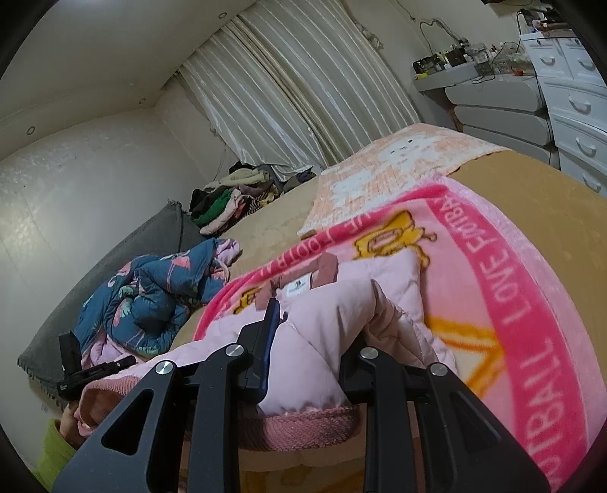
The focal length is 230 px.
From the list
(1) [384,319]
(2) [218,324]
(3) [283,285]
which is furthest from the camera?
(3) [283,285]

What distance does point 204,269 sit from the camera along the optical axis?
3.331 ft

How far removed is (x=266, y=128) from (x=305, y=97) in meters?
0.59

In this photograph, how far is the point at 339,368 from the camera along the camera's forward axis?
0.08 metres

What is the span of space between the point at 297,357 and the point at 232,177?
258.9 centimetres

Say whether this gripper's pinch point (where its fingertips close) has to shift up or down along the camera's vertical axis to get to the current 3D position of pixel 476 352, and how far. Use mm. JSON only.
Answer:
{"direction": "down", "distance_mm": 89}

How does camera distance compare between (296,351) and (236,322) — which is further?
(236,322)

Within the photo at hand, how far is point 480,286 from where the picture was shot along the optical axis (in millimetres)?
265

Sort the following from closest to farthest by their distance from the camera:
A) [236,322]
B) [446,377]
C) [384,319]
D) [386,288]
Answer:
[446,377]
[384,319]
[386,288]
[236,322]

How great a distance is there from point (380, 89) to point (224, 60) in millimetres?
1842

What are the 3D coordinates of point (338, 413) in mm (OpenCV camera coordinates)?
(12, 54, 62)

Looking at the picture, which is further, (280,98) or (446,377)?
(280,98)

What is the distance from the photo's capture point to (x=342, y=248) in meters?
0.60

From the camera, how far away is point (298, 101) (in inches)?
86.19

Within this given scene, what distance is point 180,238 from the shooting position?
1.98 meters

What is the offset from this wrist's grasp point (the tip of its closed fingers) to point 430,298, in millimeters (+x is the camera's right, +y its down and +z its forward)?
(199, 41, 186)

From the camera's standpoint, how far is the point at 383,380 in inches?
2.53

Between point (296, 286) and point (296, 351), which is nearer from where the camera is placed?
point (296, 351)

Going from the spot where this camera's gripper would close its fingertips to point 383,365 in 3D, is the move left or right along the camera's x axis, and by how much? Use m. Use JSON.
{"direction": "right", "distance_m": 0.028}

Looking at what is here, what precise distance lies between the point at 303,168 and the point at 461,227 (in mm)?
2434

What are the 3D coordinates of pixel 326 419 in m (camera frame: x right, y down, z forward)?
(0.008, 0.056, 0.061)

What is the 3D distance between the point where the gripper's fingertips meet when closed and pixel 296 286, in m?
0.44

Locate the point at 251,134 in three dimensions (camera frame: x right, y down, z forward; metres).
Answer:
(-0.606, -1.368, 2.513)

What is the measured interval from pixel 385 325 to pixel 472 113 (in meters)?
2.01

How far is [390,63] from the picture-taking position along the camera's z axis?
182.8cm

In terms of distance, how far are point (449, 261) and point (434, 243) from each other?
0.06 meters

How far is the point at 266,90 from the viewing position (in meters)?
2.16
